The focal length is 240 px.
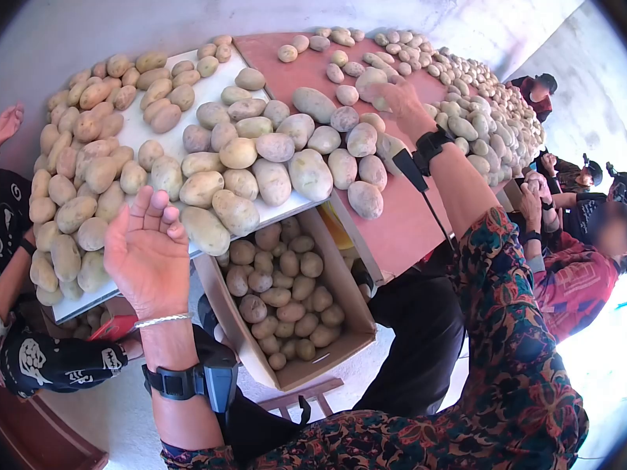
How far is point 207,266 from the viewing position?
19.81 inches

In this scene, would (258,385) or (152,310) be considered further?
(258,385)

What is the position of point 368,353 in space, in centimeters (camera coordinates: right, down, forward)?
(19.8, 41.9, 76.5)

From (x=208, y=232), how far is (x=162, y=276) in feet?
0.42

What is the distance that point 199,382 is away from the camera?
0.20 metres

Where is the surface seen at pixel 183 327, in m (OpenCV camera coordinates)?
(-0.130, 0.092, 0.202)

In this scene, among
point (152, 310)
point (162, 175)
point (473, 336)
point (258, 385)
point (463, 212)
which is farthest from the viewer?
point (258, 385)

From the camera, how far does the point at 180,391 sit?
0.17 m

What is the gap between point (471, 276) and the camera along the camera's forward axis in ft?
0.77

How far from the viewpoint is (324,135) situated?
411 mm

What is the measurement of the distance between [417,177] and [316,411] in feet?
2.33

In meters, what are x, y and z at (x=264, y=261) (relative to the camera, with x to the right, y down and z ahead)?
(-0.129, 0.070, 0.630)

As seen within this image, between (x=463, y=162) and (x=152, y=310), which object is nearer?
(x=152, y=310)

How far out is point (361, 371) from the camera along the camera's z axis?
74.1 cm

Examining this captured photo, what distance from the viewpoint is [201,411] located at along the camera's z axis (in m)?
0.19

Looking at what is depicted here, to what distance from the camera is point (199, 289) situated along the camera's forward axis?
0.67m

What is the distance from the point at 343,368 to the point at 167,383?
680mm

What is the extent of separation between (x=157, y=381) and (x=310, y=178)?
35.0 cm

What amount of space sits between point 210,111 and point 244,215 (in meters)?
0.23

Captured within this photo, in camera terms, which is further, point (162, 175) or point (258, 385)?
point (258, 385)

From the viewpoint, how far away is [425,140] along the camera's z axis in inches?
11.38

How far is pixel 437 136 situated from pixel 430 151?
0.081 ft

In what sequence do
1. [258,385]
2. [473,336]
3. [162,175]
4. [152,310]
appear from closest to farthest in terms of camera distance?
[152,310], [473,336], [162,175], [258,385]
